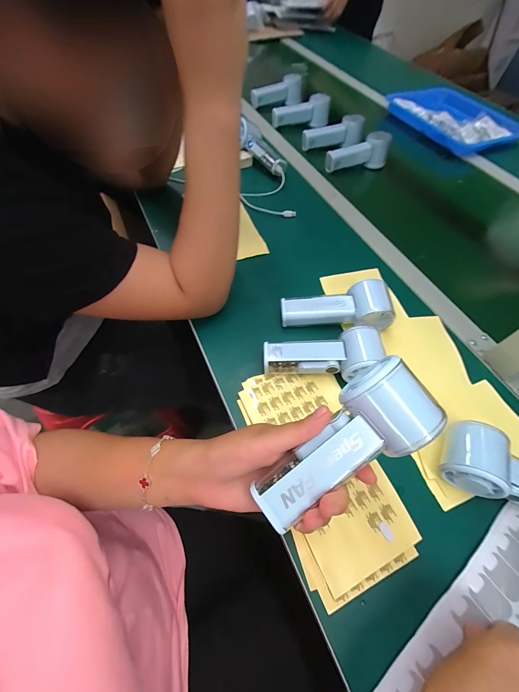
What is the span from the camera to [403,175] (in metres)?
0.694

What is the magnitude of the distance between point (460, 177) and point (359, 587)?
0.903 m

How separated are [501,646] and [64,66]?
0.618 metres

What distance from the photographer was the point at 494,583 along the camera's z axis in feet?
0.880

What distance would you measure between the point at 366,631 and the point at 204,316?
0.370 metres

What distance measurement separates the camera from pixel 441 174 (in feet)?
2.363

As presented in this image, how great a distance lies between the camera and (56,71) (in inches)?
12.30

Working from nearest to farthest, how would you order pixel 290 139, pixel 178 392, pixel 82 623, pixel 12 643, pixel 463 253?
pixel 12 643
pixel 82 623
pixel 178 392
pixel 290 139
pixel 463 253

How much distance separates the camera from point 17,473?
10.15 inches

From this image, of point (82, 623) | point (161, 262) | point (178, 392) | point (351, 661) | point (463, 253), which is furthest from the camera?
point (463, 253)

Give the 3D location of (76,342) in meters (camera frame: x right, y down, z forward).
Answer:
(-0.308, -0.006, 0.483)

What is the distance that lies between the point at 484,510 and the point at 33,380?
0.632 meters

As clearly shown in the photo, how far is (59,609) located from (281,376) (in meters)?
0.276

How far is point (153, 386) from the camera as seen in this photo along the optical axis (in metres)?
0.569

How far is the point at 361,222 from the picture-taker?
580mm

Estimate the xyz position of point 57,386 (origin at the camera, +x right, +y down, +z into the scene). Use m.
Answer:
(-0.364, 0.074, 0.515)

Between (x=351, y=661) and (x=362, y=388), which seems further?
(x=351, y=661)

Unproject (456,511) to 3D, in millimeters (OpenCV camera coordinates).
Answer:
(208, 174, 302)

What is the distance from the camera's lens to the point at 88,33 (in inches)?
8.59

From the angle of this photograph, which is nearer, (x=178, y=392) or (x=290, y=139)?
(x=178, y=392)

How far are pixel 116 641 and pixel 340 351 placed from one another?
328 mm

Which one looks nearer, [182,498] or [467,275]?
[182,498]

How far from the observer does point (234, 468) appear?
0.219m
